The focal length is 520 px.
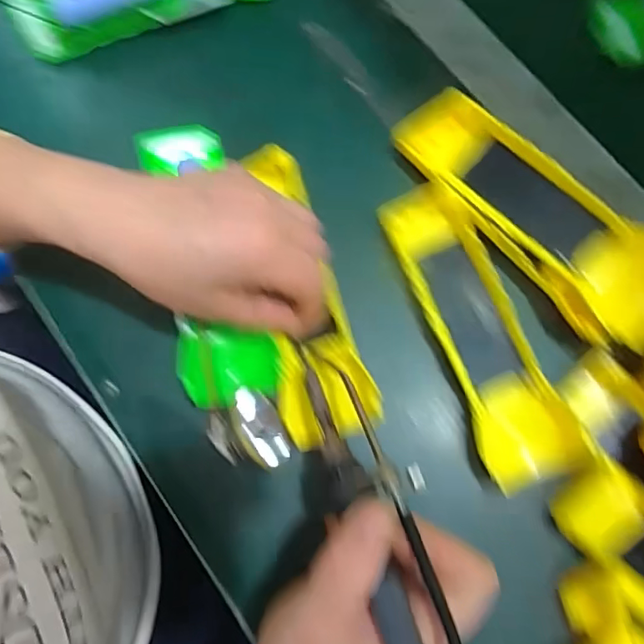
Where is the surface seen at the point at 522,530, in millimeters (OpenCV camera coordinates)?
(110, 114, 285)

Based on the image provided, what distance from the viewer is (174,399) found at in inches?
11.72

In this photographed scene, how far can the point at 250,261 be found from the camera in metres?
0.235

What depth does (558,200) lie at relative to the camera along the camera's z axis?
431 millimetres

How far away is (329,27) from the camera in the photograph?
362mm

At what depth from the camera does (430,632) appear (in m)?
0.197

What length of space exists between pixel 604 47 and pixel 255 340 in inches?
11.99

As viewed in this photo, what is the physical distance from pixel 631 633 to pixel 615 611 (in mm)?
11

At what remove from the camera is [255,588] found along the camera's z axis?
27.8cm

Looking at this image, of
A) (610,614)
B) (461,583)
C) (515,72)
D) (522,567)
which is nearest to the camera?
(461,583)

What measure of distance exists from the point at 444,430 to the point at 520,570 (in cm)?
8.3

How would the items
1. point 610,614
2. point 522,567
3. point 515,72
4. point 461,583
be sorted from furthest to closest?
point 515,72
point 522,567
point 610,614
point 461,583

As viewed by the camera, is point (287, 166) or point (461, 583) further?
point (287, 166)

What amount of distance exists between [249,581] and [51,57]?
35.6cm

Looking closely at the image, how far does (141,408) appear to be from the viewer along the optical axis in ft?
0.978

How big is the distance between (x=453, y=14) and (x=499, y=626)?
386 mm

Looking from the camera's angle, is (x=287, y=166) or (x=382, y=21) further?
(x=382, y=21)

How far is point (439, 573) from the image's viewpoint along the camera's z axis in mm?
203

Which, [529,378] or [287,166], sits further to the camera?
[287,166]

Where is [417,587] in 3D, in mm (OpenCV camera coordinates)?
(39, 107, 211)

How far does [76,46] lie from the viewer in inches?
13.88

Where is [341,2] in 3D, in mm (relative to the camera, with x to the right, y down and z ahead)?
(14, -222, 363)

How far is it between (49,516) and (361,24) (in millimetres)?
349
